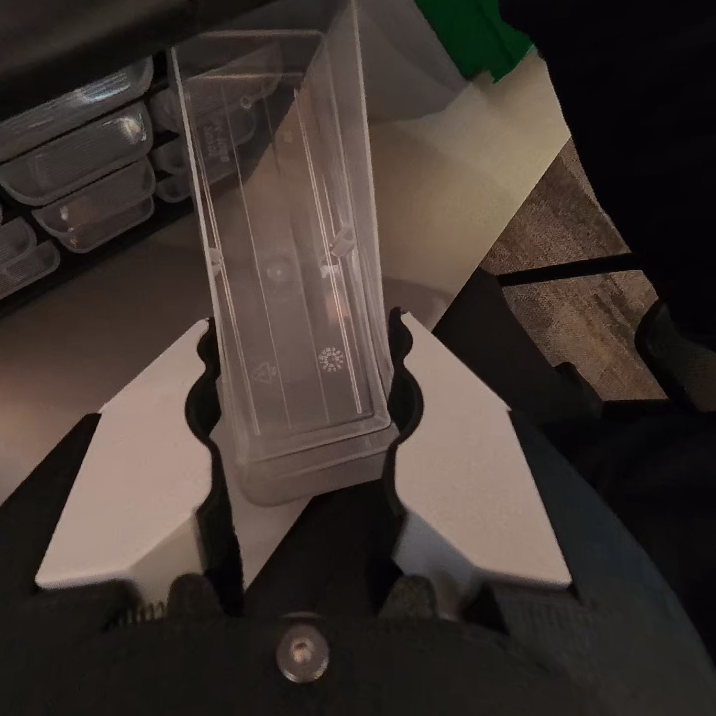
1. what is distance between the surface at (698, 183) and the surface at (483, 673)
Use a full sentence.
distance from the surface at (698, 183) to the surface at (483, 673) is roughly 221 mm
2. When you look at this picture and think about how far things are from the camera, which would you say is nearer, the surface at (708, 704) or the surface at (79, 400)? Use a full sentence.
Measured from the camera, the closer of the surface at (708, 704) and the surface at (79, 400) is the surface at (708, 704).
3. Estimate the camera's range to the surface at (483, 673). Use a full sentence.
The z-distance from the camera to the surface at (483, 673) is 50 mm.
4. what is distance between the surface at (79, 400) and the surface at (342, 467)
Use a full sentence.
The segment joining the surface at (79, 400) and the surface at (342, 467) has a length of 205 mm.
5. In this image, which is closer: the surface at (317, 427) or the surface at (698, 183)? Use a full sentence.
Between the surface at (317, 427) and the surface at (698, 183), the one that comes first in depth is the surface at (317, 427).
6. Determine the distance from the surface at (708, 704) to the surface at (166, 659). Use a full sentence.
Taking depth into account, the surface at (708, 704) and the surface at (166, 659) are 62 mm apart.
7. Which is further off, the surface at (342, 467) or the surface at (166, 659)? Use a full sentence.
Out of the surface at (342, 467) and the surface at (166, 659), the one further from the camera is the surface at (342, 467).
